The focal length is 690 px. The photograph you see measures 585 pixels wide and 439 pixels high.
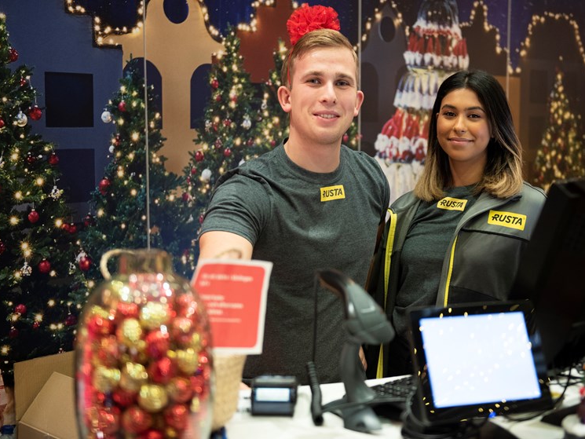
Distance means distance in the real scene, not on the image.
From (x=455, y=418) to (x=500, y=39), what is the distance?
433cm

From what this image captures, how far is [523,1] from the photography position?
5347 mm

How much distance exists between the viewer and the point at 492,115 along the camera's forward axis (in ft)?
7.68

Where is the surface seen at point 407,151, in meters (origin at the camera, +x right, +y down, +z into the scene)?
(0.77, -0.46, 4.61)

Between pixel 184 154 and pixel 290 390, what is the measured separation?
86.7 inches

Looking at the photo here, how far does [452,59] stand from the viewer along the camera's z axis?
15.8ft

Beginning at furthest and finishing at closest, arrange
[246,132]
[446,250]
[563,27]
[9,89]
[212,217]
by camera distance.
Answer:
[563,27]
[246,132]
[9,89]
[446,250]
[212,217]

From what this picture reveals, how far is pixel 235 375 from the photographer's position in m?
1.37

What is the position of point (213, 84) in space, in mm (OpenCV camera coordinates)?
(-413, -710, 3641)

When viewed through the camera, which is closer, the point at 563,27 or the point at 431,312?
the point at 431,312

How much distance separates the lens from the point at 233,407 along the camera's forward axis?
54.6 inches

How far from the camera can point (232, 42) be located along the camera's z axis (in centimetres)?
371

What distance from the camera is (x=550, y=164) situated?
5.72 metres

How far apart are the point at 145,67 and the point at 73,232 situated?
88 centimetres

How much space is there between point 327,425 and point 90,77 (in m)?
2.30

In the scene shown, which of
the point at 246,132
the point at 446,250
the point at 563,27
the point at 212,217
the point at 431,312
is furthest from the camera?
the point at 563,27

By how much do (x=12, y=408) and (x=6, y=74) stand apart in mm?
1448

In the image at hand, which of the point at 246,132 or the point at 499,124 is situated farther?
the point at 246,132

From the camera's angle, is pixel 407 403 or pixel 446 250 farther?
pixel 446 250

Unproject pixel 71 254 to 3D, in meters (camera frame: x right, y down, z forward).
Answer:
(-1.01, 0.16, 3.18)

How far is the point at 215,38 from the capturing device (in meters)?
3.65

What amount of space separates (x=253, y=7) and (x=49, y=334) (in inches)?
79.1

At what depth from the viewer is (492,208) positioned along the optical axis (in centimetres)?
221
